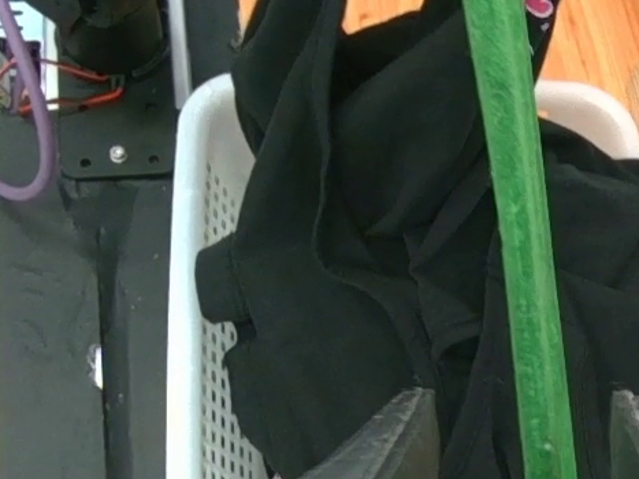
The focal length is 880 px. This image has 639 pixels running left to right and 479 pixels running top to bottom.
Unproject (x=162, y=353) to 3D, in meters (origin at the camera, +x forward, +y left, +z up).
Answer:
(0.556, 0.089, -0.069)

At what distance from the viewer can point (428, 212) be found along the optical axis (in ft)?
1.273

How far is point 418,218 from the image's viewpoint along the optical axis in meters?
0.387

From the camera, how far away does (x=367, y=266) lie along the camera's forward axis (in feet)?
1.337

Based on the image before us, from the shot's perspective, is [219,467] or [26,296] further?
[26,296]

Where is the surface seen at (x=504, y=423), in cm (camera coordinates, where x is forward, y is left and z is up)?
(37.6, -8.1, -8.1)

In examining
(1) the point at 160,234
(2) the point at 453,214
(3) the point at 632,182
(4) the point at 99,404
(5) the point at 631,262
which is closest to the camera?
(2) the point at 453,214

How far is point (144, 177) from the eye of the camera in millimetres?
602

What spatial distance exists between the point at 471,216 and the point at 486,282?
1.17 inches

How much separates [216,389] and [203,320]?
0.124 ft

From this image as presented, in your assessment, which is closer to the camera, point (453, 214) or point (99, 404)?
point (453, 214)

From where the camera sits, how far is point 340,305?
16.22 inches

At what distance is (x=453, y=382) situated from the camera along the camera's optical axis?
38.2 cm

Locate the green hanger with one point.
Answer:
(517,225)

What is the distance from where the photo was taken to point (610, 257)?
1.425 feet

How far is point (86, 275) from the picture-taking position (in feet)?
1.886

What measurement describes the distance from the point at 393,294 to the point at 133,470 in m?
0.215

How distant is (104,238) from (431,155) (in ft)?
0.932
